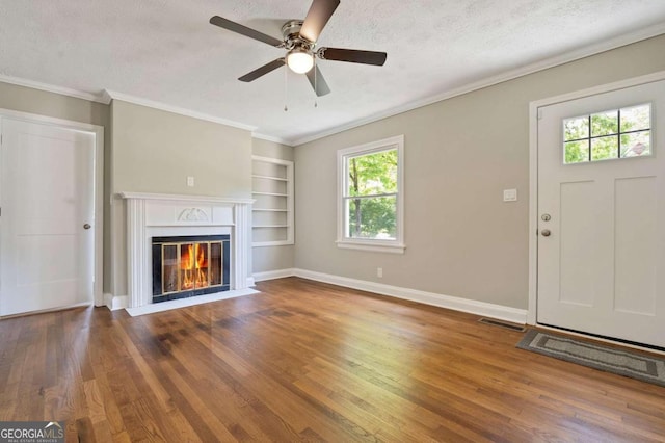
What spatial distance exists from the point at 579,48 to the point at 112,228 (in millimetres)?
5128

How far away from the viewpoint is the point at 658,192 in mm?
2404

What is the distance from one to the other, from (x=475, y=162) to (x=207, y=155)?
11.6 feet

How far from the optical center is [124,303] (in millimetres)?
3650

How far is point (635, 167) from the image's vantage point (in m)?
2.49

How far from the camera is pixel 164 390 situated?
6.14 ft

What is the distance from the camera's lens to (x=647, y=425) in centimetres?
156

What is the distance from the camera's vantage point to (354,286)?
4672 mm

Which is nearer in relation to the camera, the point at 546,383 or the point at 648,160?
the point at 546,383

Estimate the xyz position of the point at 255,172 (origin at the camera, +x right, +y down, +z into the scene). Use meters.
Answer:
(-1.34, -0.85, 5.31)

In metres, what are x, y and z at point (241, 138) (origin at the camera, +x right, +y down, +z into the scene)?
(-1.42, -1.29, 4.78)

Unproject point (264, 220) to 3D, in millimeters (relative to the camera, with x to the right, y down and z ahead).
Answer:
(-1208, -9, 5441)

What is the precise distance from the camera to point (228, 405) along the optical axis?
68.3 inches

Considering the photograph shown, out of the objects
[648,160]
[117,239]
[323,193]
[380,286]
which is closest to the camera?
[648,160]

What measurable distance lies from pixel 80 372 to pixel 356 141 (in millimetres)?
4010

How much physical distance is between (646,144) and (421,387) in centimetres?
262

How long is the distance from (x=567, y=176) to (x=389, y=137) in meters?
2.11

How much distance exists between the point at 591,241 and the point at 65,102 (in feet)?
18.4

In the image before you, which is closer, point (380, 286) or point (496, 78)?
point (496, 78)

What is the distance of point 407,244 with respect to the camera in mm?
4023

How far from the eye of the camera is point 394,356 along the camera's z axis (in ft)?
7.75

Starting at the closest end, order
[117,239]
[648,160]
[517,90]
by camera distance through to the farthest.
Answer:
1. [648,160]
2. [517,90]
3. [117,239]

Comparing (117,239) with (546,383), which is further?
(117,239)
